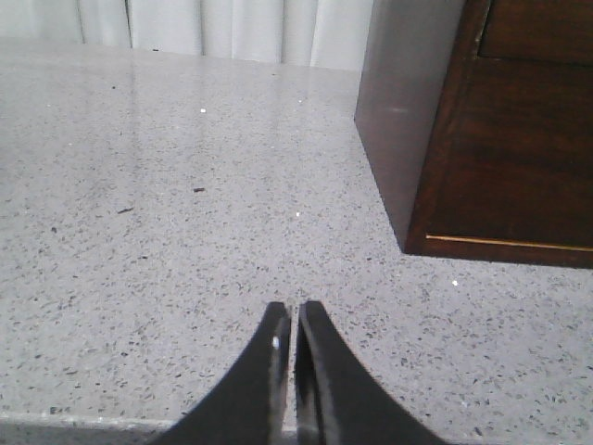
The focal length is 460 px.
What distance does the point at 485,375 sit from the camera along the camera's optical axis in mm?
201

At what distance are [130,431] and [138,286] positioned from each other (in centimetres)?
7.9

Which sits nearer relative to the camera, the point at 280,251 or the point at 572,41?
the point at 572,41

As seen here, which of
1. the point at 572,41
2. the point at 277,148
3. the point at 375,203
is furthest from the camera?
the point at 277,148

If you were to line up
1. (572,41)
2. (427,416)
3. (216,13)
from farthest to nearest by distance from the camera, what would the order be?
(216,13), (572,41), (427,416)

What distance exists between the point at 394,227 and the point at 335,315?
9.6cm

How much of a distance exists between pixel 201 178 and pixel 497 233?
8.22 inches

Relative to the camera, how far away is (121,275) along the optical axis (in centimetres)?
24.0

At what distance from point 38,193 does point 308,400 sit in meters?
0.29

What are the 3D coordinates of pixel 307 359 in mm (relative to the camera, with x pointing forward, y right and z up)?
(88, 2, -30)

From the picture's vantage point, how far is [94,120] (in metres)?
0.44

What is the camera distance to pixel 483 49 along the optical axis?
0.22 metres

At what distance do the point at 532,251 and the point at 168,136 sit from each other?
307mm

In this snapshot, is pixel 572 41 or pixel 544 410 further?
pixel 572 41

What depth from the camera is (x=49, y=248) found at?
0.26 m

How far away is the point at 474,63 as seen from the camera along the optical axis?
22.2cm

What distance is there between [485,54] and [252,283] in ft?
0.53

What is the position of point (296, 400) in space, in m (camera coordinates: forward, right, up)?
(0.102, 0.000, -0.044)

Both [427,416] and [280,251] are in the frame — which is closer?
[427,416]

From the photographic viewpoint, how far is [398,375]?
0.20m

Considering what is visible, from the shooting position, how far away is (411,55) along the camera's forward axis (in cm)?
29.1

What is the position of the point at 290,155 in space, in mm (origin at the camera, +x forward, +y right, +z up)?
(402, -6, 43)

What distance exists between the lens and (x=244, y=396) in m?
0.07
